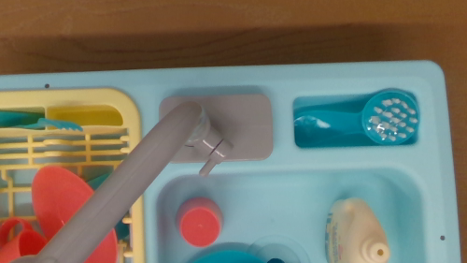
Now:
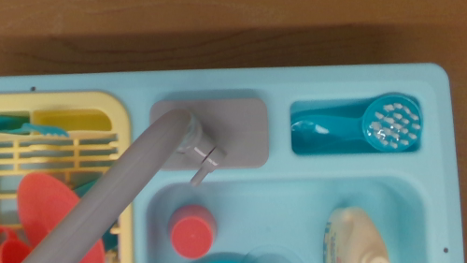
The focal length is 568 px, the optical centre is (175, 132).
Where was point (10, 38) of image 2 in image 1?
[22, 38]
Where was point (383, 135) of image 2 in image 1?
[382, 129]
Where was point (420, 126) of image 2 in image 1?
[417, 120]
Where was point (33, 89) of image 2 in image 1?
[47, 86]
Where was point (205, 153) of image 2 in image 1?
[212, 146]
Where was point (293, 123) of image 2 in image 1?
[296, 118]
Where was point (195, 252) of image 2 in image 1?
[203, 241]
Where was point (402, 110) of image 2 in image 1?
[399, 105]
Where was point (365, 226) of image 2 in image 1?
[365, 214]
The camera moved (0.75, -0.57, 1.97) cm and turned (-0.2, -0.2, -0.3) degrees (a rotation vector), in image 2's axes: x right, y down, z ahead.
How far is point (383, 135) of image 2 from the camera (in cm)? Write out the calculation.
In image 1: (382, 129)
Lens distortion: small
Corrected for the turn = (382, 129) rotated by (0.2, 0.2, 0.3) degrees = (384, 128)
Disparity in y = 128 - 135 = -7 px, too small to triangulate
Estimated depth: about 40.2 cm
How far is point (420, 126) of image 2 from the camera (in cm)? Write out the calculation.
In image 1: (417, 120)
Lens distortion: small
Corrected for the turn = (417, 120) rotated by (0.2, 0.2, 0.3) degrees = (419, 119)
Disparity in y = 119 - 126 = -7 px, too small to triangulate
Estimated depth: about 40.0 cm
